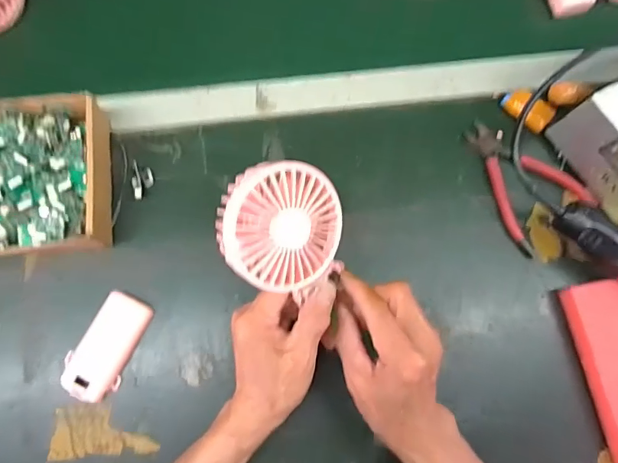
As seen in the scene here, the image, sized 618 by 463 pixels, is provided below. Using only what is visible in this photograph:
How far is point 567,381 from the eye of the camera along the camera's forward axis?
17.41 inches

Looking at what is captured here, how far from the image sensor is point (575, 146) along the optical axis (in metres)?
0.467

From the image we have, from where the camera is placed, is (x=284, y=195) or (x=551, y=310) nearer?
(x=284, y=195)

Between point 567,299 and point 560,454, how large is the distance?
0.143 meters

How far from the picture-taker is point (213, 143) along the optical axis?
454 millimetres

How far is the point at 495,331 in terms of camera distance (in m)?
0.445

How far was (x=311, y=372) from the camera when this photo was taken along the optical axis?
33.9 centimetres

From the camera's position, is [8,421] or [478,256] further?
[478,256]

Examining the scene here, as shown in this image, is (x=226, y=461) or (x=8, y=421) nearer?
(x=226, y=461)

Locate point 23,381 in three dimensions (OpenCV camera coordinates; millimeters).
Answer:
(-257, 135, 385)

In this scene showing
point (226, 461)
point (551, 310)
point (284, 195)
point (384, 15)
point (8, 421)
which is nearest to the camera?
point (284, 195)

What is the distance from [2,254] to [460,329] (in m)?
0.424

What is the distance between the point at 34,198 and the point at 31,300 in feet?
0.316

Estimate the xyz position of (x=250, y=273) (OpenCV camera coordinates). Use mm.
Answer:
(-40, 28, 298)

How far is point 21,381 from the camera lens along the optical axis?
38.5 centimetres

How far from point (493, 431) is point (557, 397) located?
7.3 cm

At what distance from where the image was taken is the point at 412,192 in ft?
1.524

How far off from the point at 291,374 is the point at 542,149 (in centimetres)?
37.4

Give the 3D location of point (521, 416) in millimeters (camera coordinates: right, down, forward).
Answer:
(200, 175, 432)

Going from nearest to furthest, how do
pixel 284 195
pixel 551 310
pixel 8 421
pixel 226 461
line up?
pixel 284 195
pixel 226 461
pixel 8 421
pixel 551 310

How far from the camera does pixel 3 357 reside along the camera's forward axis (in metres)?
0.388

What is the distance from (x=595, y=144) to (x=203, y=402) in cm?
44.7

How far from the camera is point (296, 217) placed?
308mm
